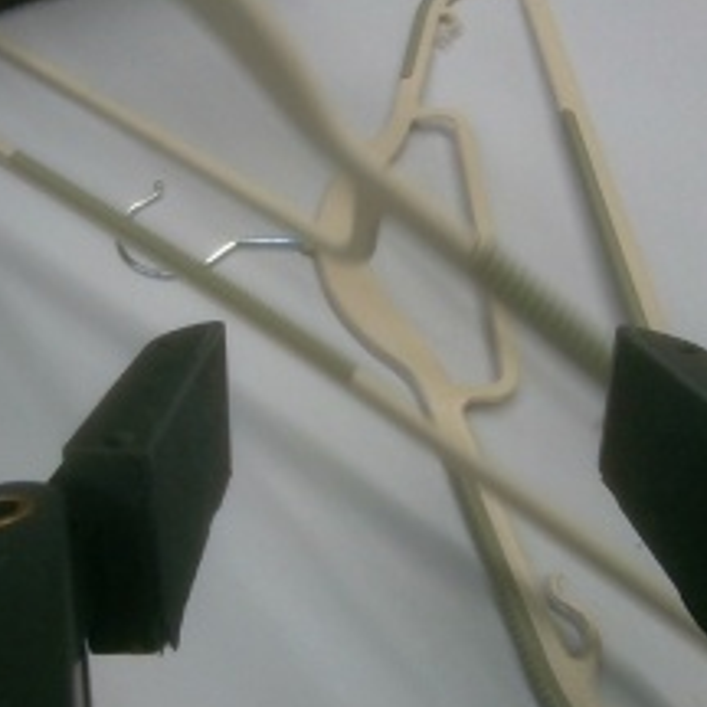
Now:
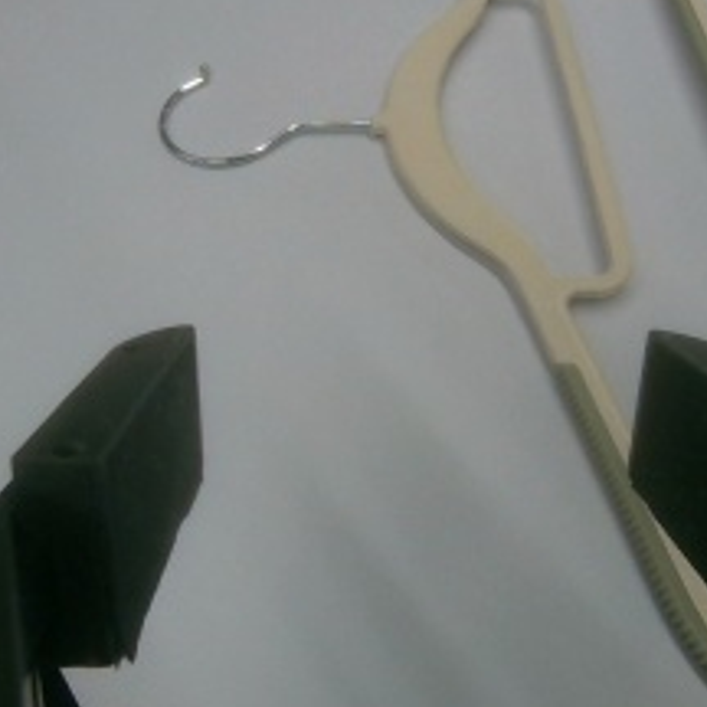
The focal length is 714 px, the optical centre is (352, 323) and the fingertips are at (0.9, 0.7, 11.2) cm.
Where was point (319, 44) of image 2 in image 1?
[261, 164]
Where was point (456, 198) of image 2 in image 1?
[374, 311]
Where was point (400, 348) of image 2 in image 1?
[320, 448]
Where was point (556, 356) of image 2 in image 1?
[452, 457]
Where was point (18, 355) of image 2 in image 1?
out of view
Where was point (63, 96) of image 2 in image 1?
[30, 207]
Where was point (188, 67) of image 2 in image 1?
[144, 183]
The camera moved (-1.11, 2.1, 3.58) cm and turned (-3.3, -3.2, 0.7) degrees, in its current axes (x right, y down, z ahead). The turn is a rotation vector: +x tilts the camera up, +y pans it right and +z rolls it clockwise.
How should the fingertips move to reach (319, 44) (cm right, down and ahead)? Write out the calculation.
In image 1: (261, 164)
Lens distortion: small
Without the rotation = (261, 164) rotated by (3.3, 3.2, -0.7) degrees = (298, 122)
Shift in y = 122 - 44 = 78 px
Pixels from centre = 122 - 323 = -201 px
Depth = (focal length * move down - pixels from centre * move ahead) / shift = (714 * 2.1 - (-201) * 3.58) / 78 = (1499.4 - (-719.58)) / 78 = 2218.98 / 78 = 28.4 cm
Right of the camera = (x - centre x) * depth / focal length = (319 - 352) * 28.4 / 714 = -1.3 cm
Down from the camera = (y - centre y) * depth / focal length = (44 - 323) * 28.4 / 714 = -11.1 cm
From the fingertips = (right, down, depth) - fingertips = (-1.3, -11.1, 28.4) - (0.9, 0.7, 11.2) = (-2.2, -11.8, 17.2) cm
Between the fingers? no
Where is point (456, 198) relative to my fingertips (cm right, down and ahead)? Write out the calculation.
In image 1: (374, 311)
Lens distortion: small
Without the rotation = (374, 311) rotated by (3.3, 3.2, -0.7) degrees = (414, 269)
Shift in y = 269 - 198 = 71 px
Pixels from centre = 269 - 323 = -54 px
Depth = (focal length * move down - pixels from centre * move ahead) / shift = (714 * 2.1 - (-54) * 3.58) / 71 = (1499.4 - (-193.32)) / 71 = 1692.72 / 71 = 23.8 cm
Right of the camera = (x - centre x) * depth / focal length = (456 - 352) * 23.8 / 714 = 3.5 cm
Down from the camera = (y - centre y) * depth / focal length = (198 - 323) * 23.8 / 714 = -4.2 cm
From the fingertips = (right, down, depth) - fingertips = (3.5, -4.2, 23.8) - (0.9, 0.7, 11.2) = (2.6, -4.9, 12.6) cm
Between the fingers? no
